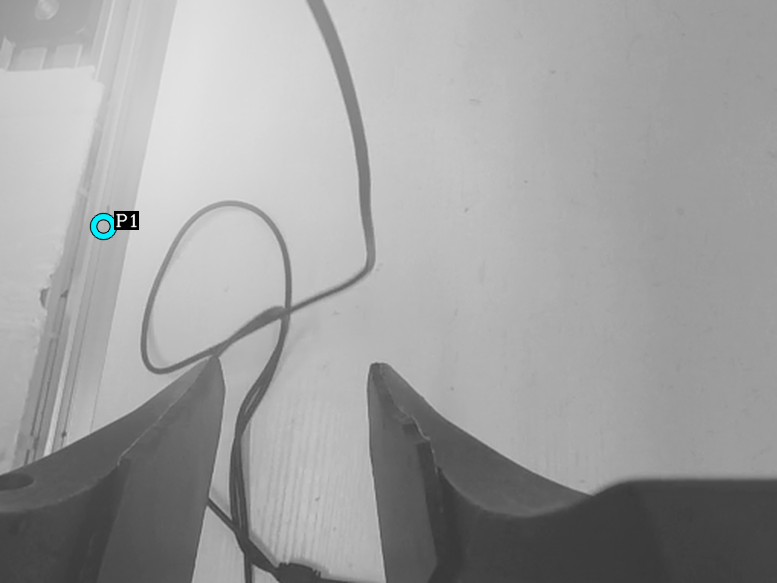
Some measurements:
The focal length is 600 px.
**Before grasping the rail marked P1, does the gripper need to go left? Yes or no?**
yes

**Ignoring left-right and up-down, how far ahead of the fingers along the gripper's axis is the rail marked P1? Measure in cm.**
19.8

